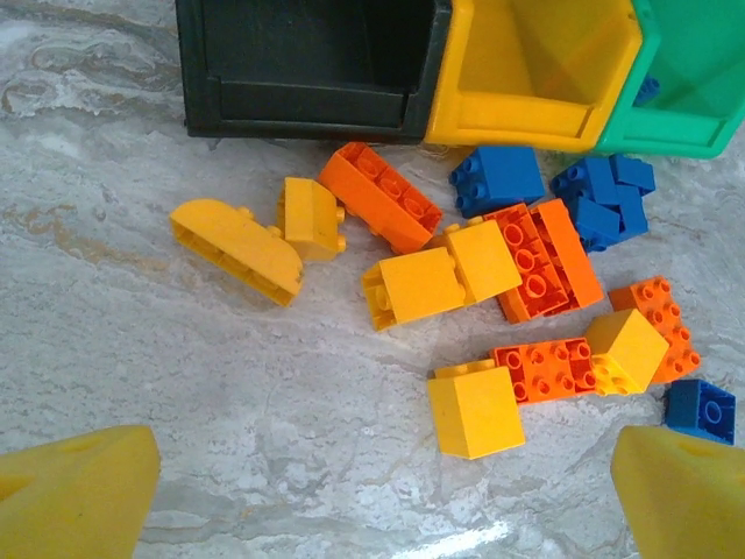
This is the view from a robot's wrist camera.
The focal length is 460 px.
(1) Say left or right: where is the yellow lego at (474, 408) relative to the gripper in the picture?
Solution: Right.
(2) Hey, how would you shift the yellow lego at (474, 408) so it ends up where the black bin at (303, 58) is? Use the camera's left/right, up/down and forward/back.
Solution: Left: 0.090 m, up: 0.191 m, forward: 0.049 m.
